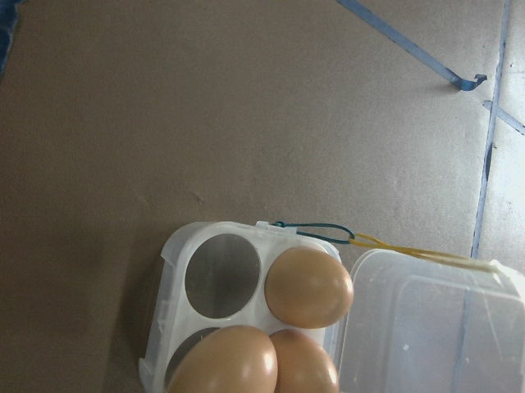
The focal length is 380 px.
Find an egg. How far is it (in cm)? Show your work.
Location: (308, 288)
Endpoints: (265, 287), (352, 287)
Apparent span = 352 − 265 = 87 px
Physical span ≈ 4.5 cm
Distance from the camera = focal length × physical span / apparent span = 380 × 4.5 / 87 = 19.7 cm
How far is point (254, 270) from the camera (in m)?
0.21
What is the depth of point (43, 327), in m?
0.18
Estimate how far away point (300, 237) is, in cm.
21.0
